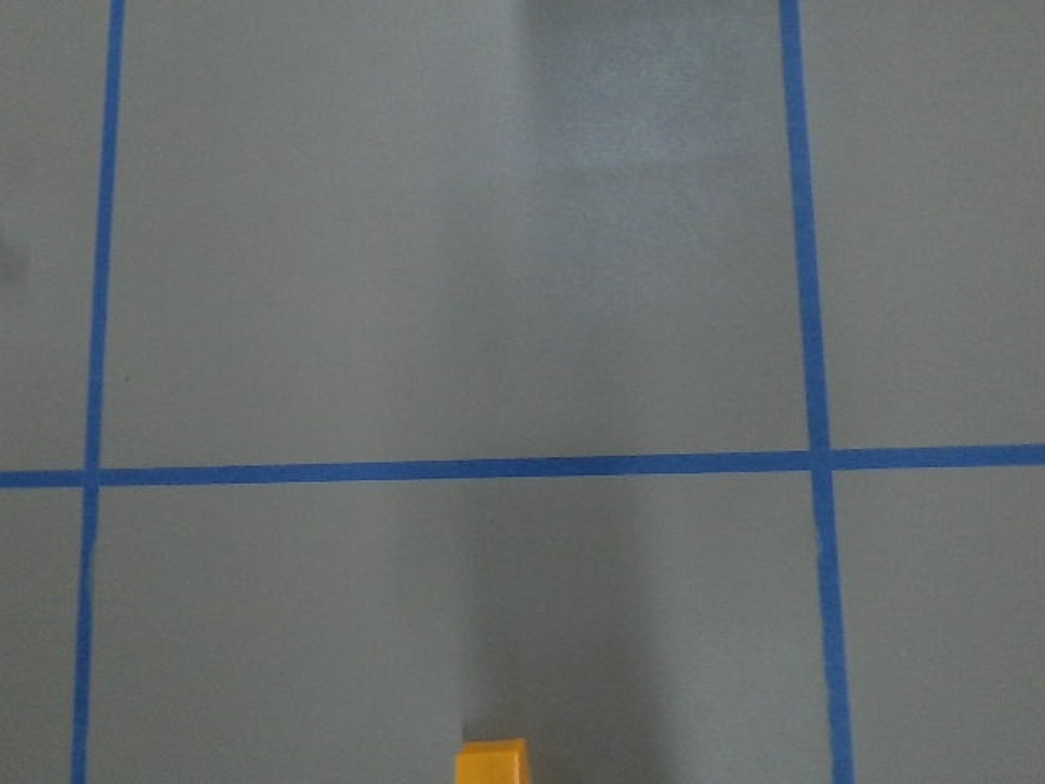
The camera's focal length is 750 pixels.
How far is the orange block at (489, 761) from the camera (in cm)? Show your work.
Actual span ≈ 3.5 cm
Endpoints: (454, 761), (528, 761)
Span in pixels = 528 − 454 = 74 px
Depth = focal length × actual span ÷ span in pixels = 750 × 3.5 ÷ 74 = 35.5 cm
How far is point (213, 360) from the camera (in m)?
0.431
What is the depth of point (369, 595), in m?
0.401
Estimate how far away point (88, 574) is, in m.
0.428
